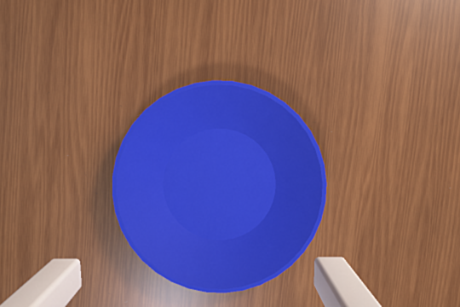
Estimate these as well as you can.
Query: Sideways adjustment for the plate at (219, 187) in mm? A rough figure will do.
Result: Right 4 mm
Query: Sideways adjustment for pixel (81, 228)?
(1) right 106 mm (2) left 106 mm
Result: (2) left 106 mm
Query: Sideways adjustment for pixel (14, 159)?
(1) right 157 mm (2) left 157 mm
Result: (2) left 157 mm
Query: Sideways adjustment for pixel (192, 90) in mm? A rough figure will do.
Result: Left 14 mm
Query: Moving forward 80 mm along where it's aimed, does the hand stay short of pixel (14, 159)?
(1) Yes (2) No
Result: (1) Yes
Query: How far forward until the jaws are level with the plate?
(1) 340 mm (2) 165 mm
Result: (2) 165 mm
